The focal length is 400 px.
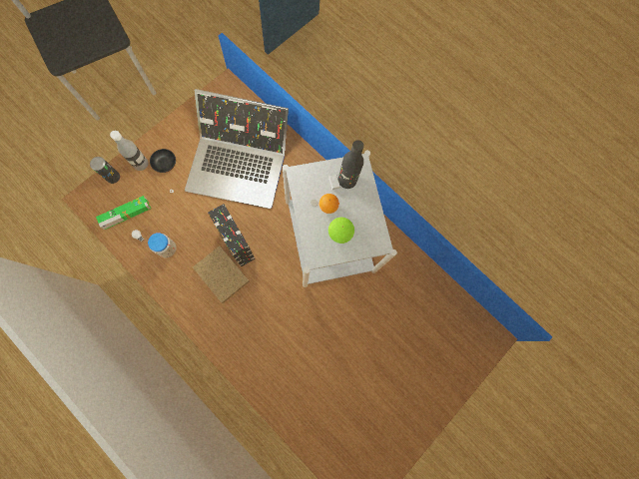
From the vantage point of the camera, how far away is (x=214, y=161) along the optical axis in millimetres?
1592

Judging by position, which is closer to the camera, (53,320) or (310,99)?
(53,320)

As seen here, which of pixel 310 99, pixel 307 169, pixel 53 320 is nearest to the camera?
pixel 307 169

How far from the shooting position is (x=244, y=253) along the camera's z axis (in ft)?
4.487

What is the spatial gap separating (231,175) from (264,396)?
32.72 inches

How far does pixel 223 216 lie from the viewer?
1325mm

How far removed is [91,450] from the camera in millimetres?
2085

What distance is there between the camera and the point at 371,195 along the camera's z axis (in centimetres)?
125.8

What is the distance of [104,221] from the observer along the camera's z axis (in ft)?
4.871

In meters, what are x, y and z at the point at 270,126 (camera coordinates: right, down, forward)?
(-0.186, -0.426, 1.519)

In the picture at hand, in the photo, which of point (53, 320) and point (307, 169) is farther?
point (53, 320)

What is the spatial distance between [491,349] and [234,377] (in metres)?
0.935

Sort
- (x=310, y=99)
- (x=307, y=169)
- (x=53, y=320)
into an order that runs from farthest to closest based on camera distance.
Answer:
(x=310, y=99) > (x=53, y=320) > (x=307, y=169)

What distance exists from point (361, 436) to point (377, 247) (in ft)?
2.208

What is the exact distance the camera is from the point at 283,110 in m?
1.460

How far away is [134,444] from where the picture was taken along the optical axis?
1.265 metres

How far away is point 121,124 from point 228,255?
159.4cm

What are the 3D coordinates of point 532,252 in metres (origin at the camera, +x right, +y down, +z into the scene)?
(1.302, 0.082, 2.471)

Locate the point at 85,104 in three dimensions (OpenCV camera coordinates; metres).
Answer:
(-1.375, -0.795, 2.376)

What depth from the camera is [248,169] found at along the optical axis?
5.222ft

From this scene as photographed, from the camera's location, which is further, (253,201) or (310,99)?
(310,99)

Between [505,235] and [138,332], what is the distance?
7.273 ft

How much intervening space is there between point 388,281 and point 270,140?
0.710 metres
